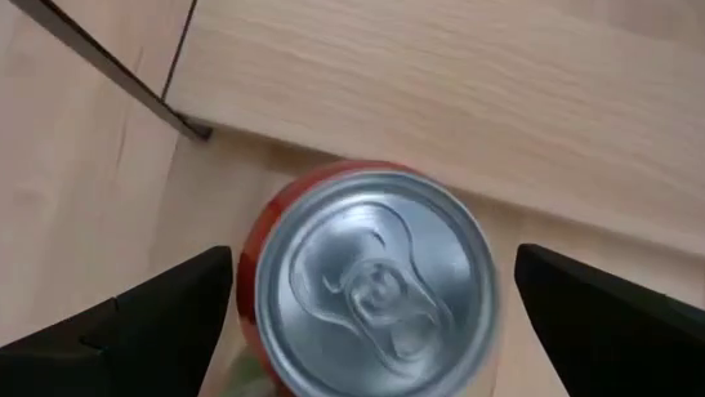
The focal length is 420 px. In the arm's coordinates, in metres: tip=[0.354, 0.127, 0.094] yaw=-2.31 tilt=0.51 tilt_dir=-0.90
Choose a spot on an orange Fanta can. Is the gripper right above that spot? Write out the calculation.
Orange Fanta can: at (374, 290)
Spot straight below the gripper: (380, 259)
Gap right in the image: about -0.004 m
Gap up in the image: about -0.006 m
Image right, in the arm's axes = (cos(yaw), sin(yaw)) = (cos(-2.31), sin(-2.31)) = (-0.674, -0.739)
Image up, in the arm's axes = (-sin(yaw), cos(yaw)) = (0.739, -0.674)
Move = gap right * image right + gap up * image up = -0.004 * (-0.674, -0.739) + (-0.006) * (0.739, -0.674) = (-0.002, 0.007) m
New position = tip + move = (0.354, 0.127) + (-0.002, 0.007) = (0.352, 0.134) m
Distance to move = sqrt((-0.002)^2 + 0.007^2) = 0.007 m
Lined up (within 0.02 m)? 0.007 < 0.02, so yes
